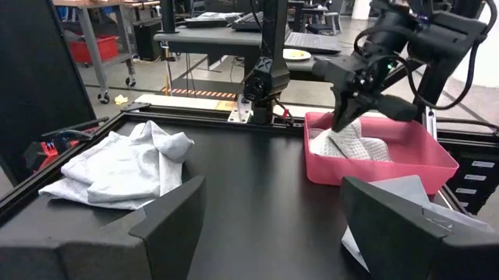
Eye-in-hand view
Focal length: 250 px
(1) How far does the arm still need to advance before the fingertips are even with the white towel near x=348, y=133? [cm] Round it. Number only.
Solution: 37
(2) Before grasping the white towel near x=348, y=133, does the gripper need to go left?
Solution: no
